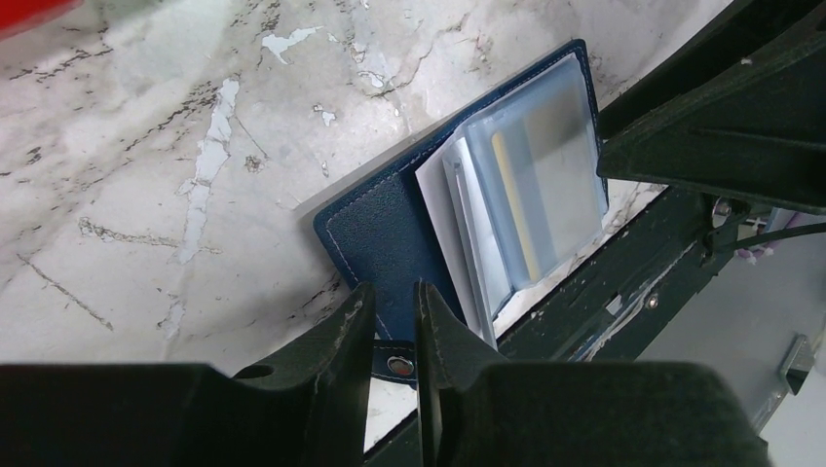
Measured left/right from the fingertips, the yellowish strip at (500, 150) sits 4.5cm to the right.
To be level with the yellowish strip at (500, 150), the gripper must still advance 6.8cm.
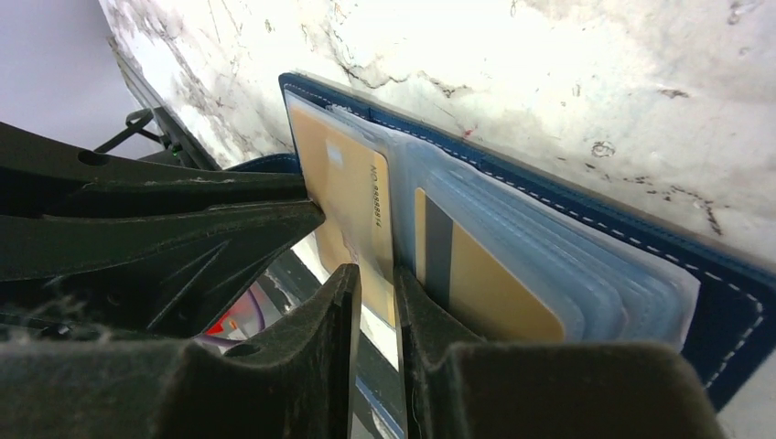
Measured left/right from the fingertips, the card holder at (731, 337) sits 6.2cm to the right.
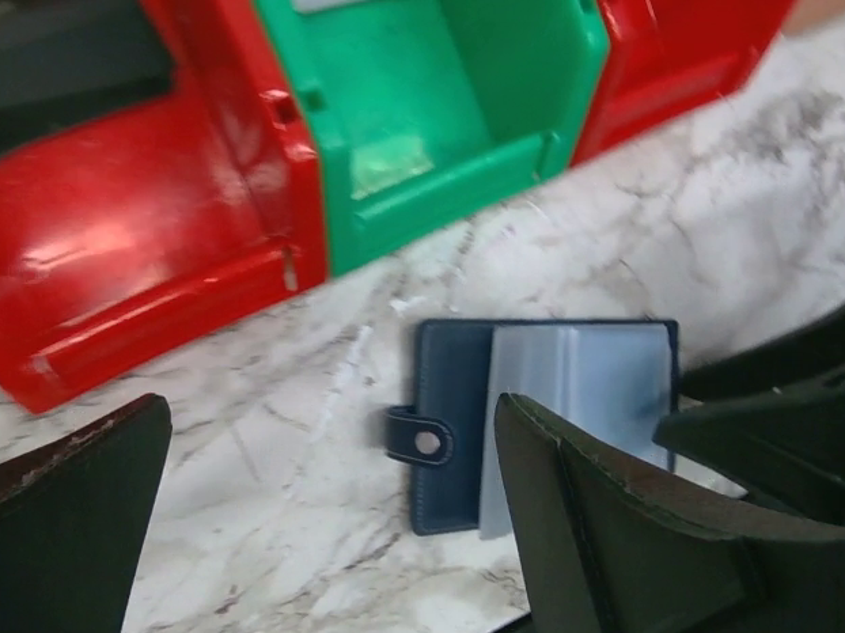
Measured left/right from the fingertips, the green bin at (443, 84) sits 4.7cm to the right.
